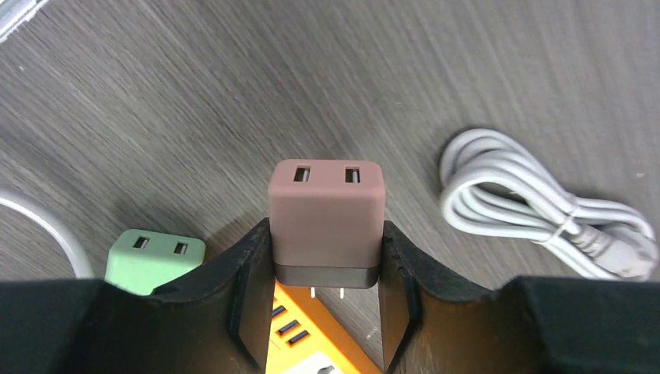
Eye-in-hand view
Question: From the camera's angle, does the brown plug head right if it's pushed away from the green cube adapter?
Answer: yes

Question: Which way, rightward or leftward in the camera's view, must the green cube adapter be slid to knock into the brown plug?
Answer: rightward

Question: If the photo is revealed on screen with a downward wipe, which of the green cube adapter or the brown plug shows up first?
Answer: the brown plug

